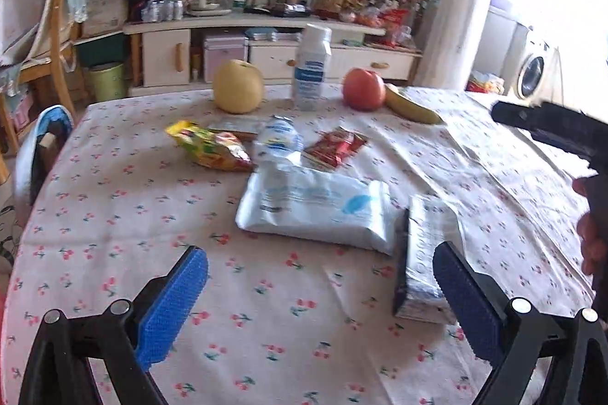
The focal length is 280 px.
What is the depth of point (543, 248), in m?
0.268
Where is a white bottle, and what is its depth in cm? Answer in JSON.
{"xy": [315, 51], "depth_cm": 39.6}
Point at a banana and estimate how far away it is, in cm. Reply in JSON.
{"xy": [404, 107], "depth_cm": 48.5}
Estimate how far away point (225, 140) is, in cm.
28.7
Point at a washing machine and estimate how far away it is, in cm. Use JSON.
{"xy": [513, 51], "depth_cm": 184.9}
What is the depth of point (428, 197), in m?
0.285
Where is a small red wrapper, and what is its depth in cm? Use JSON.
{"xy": [337, 144], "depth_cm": 34.3}
